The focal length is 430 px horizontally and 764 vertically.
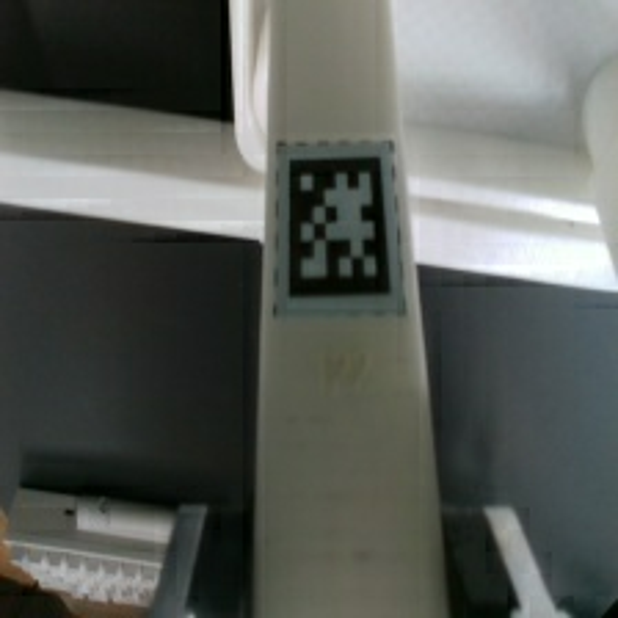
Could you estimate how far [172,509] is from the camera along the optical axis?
0.450m

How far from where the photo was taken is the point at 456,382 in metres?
0.333

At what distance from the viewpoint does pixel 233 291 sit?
0.303 meters

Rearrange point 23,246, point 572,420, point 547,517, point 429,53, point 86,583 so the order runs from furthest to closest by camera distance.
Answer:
1. point 86,583
2. point 547,517
3. point 572,420
4. point 23,246
5. point 429,53

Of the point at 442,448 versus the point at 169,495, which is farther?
the point at 169,495

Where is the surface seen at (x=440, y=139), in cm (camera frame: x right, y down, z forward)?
(6.6, -4.9, 22.9)

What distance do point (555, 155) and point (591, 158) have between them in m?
0.016

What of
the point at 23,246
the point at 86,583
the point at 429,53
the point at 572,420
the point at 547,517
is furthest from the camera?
the point at 86,583

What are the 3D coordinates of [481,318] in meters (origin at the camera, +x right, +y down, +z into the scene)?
(0.116, 0.006, 0.301)

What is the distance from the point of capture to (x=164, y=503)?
1.473ft

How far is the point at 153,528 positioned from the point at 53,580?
12.5cm

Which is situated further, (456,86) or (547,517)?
(547,517)

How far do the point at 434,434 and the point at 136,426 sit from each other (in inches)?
10.18

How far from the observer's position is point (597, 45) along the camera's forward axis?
20.7 centimetres

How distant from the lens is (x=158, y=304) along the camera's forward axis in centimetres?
31.4

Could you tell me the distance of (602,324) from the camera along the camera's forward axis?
29.7 centimetres

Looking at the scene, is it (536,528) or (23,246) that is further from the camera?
(536,528)

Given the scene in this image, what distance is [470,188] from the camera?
8.51 inches

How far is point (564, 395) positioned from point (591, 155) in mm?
148

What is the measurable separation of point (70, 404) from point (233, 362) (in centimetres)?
15.4

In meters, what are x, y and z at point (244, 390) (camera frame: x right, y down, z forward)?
(-0.056, 0.040, 0.354)

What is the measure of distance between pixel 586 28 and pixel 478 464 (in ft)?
0.770

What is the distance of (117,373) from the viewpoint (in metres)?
0.354
